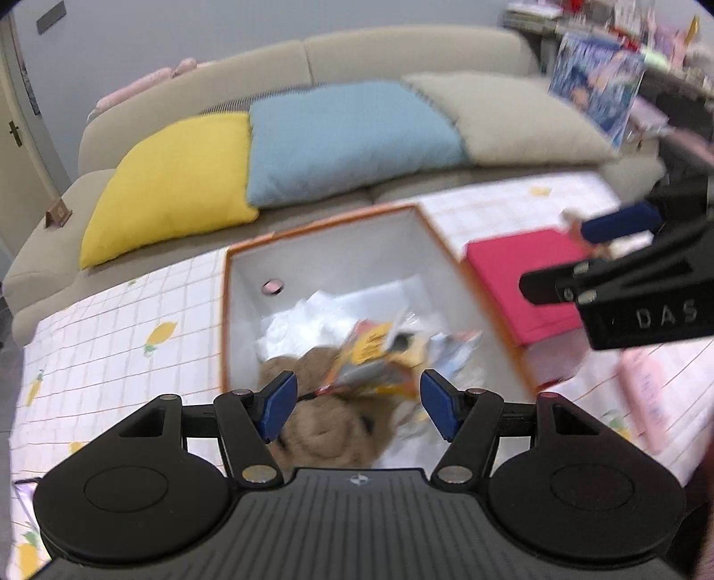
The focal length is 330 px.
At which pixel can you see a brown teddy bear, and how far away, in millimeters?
[333, 428], 248 millimeters

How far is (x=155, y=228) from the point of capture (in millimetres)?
518

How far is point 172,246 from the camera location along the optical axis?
1.815 feet

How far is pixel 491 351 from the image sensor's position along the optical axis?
251mm

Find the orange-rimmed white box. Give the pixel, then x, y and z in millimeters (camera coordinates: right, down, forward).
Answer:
[226, 312], at (-116, 13, 275)

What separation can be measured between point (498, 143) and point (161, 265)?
26.46 inches

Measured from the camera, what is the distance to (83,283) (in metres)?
0.55

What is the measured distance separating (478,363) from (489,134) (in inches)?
18.87

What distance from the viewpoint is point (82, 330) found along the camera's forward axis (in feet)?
1.44

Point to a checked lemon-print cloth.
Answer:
(112,339)

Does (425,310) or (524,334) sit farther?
(425,310)

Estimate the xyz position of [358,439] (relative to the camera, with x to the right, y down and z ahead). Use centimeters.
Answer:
(0.0, 11.8, 26.0)

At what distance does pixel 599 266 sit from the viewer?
0.09 m

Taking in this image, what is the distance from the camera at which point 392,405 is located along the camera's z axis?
0.924 ft

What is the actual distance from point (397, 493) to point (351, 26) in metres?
1.46

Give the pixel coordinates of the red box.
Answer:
[501, 271]

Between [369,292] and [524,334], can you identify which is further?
[369,292]

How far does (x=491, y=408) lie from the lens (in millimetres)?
88

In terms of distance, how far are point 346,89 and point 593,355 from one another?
0.73 meters

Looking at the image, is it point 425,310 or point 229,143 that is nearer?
point 425,310

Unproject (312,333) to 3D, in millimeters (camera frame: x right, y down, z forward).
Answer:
(-49, 38, 345)
